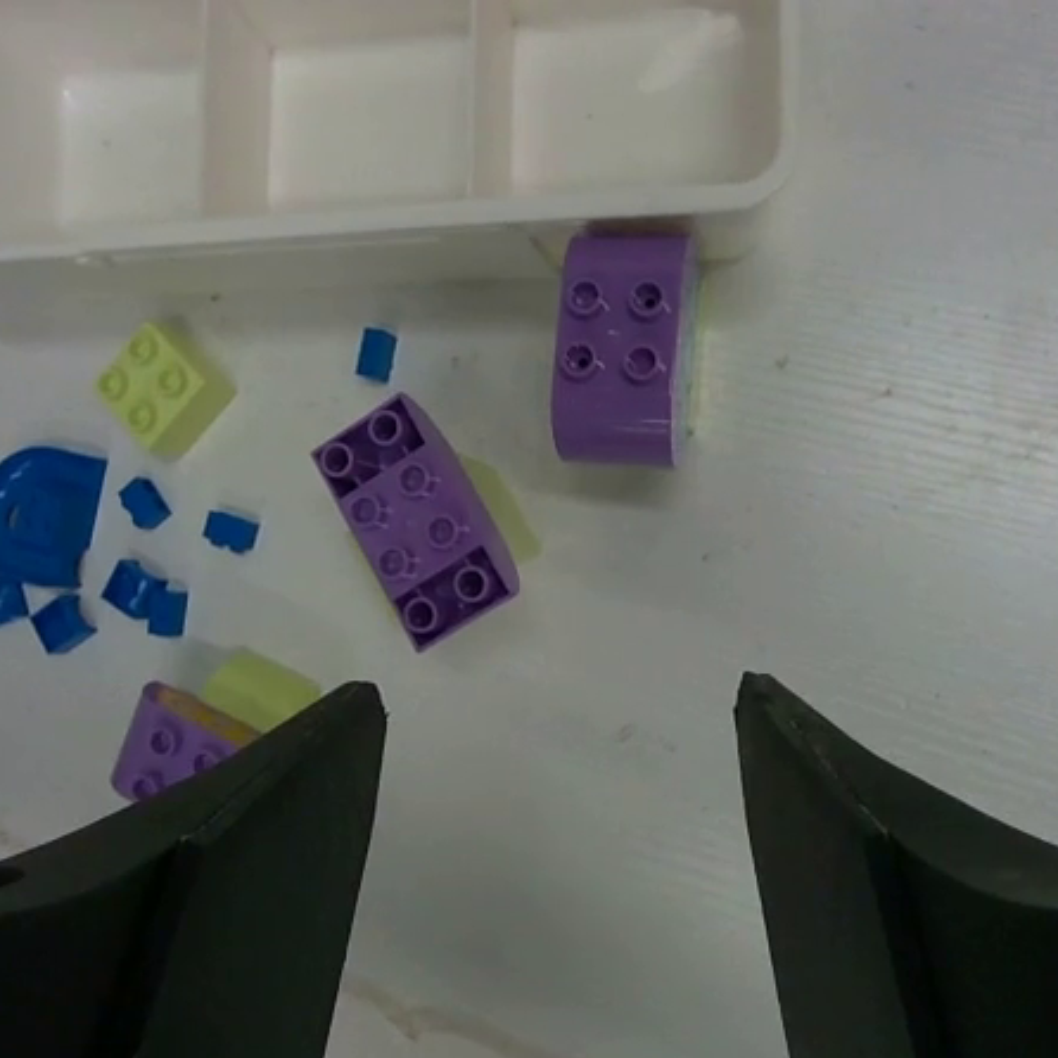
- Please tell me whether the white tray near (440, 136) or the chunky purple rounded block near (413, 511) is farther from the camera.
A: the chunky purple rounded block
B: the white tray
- B: the white tray
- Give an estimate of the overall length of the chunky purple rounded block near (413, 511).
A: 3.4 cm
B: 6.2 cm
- B: 6.2 cm
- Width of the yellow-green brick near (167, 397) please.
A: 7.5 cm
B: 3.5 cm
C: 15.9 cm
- B: 3.5 cm
